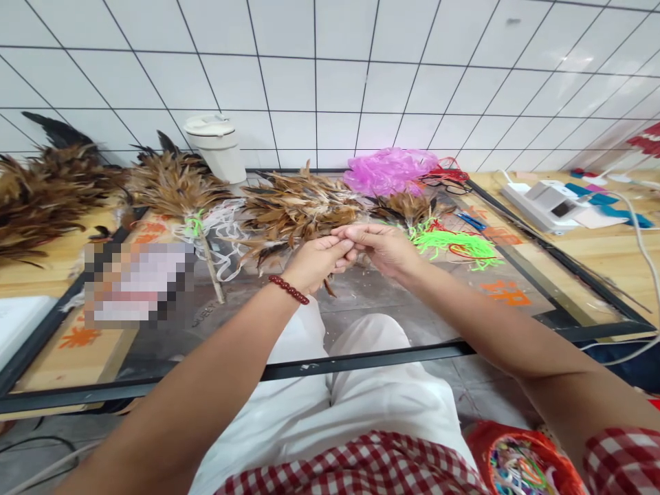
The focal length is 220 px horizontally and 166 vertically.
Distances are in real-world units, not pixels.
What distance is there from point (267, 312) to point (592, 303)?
0.48 meters

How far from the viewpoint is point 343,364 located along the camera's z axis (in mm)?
246

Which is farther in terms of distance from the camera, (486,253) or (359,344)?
(359,344)

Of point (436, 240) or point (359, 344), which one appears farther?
point (359, 344)

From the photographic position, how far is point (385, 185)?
1.550 feet

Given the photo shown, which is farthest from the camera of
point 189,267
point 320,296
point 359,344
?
point 320,296

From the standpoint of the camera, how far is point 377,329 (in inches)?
21.53

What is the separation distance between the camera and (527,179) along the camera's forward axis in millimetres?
644

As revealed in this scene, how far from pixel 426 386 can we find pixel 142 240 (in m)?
0.62

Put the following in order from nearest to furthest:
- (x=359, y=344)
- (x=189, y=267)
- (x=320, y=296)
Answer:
(x=189, y=267) → (x=359, y=344) → (x=320, y=296)

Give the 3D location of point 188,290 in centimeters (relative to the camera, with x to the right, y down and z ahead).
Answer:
(-23.6, 9.4, 36.8)

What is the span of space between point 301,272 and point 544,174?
35.09 inches

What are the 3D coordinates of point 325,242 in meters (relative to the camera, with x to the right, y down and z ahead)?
(-0.006, -0.008, 0.288)

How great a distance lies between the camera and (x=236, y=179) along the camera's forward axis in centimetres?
51.8

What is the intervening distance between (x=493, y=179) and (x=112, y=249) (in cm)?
93.2

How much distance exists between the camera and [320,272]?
0.26 metres

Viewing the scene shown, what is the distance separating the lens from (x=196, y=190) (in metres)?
0.42

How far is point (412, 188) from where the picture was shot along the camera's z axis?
0.47 metres

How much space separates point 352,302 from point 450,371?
0.54 m

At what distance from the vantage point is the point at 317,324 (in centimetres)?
48.9

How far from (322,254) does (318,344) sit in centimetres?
32.8

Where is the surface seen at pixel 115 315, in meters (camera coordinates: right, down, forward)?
(-0.277, 0.117, 0.287)
